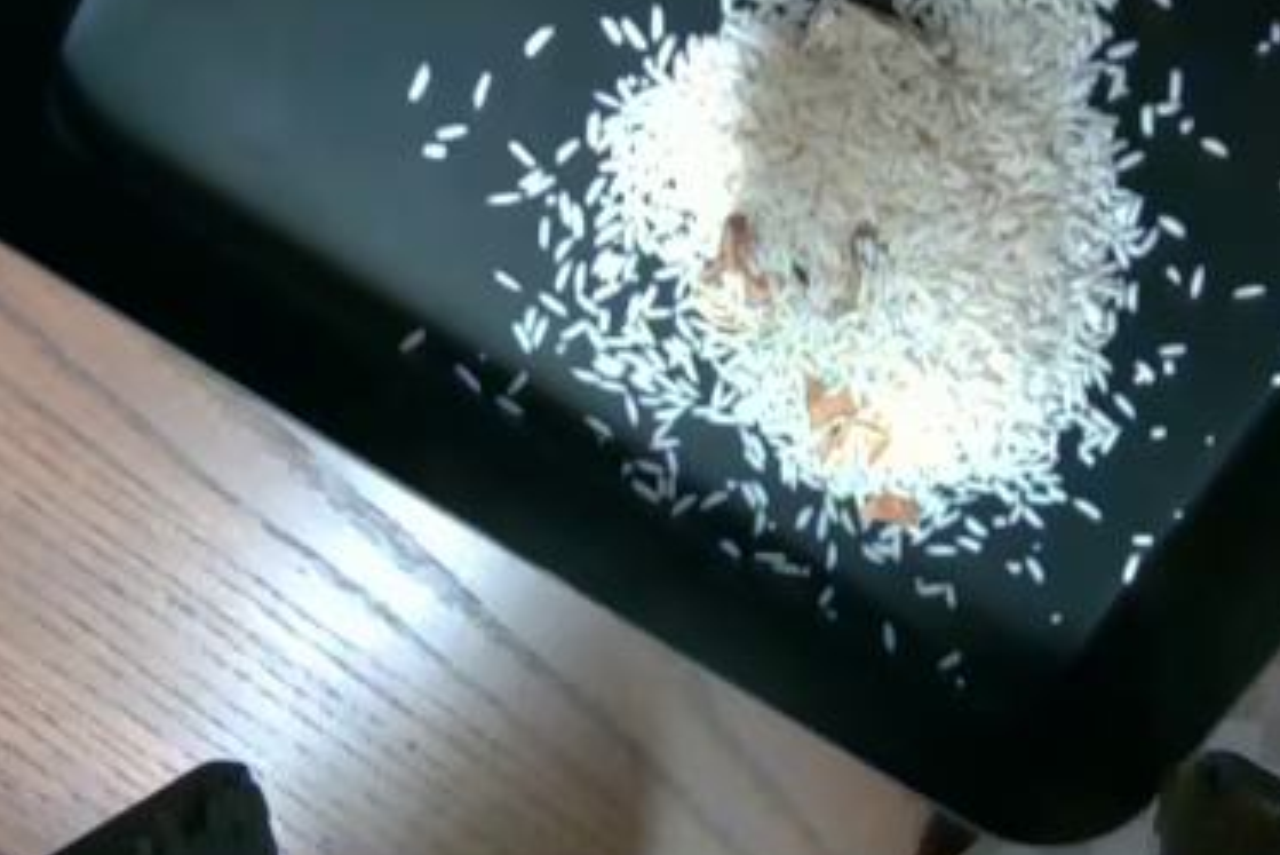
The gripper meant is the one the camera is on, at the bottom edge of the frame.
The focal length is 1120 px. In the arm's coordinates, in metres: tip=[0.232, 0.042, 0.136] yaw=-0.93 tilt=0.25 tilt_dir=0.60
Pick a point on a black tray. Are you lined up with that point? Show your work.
Black tray: at (132, 77)
Where the gripper would land: (696, 444)
Error right in the picture: about -0.114 m
Error up in the picture: about 0.073 m
Picture right, in the arm's axes = (cos(yaw), sin(yaw)) = (cos(-0.93), sin(-0.93)) = (0.598, -0.802)
Picture up, in the arm's axes = (-sin(yaw), cos(yaw)) = (0.802, 0.598)
Move = error right * picture right + error up * picture up = -0.114 * (0.598, -0.802) + 0.073 * (0.802, 0.598) = (-0.010, 0.135) m
Target = tip + move = (0.232, 0.042) + (-0.010, 0.135) = (0.222, 0.177) m
Length of the move = sqrt((-0.010)^2 + 0.135^2) = 0.135 m
Lined up (within 0.02 m)? 0.135 >= 0.02, so no
